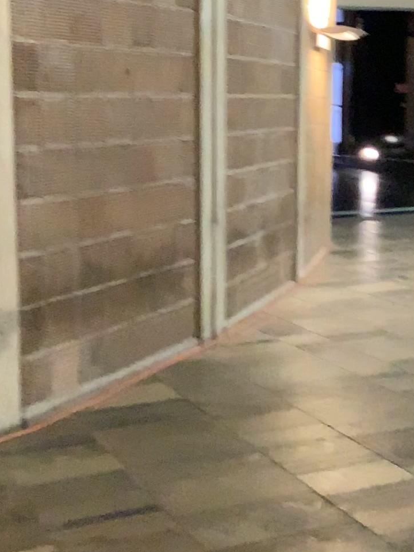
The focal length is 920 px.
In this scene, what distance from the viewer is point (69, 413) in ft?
15.0

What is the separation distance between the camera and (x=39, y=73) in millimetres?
4269

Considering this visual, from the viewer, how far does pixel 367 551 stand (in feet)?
10.4

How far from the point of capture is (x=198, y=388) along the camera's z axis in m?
5.00

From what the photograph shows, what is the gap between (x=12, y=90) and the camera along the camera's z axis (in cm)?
412

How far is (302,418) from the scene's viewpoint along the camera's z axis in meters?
4.48

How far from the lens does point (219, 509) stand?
3491mm

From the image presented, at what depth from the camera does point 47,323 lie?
14.8 feet

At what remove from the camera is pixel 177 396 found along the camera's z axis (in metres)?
4.85
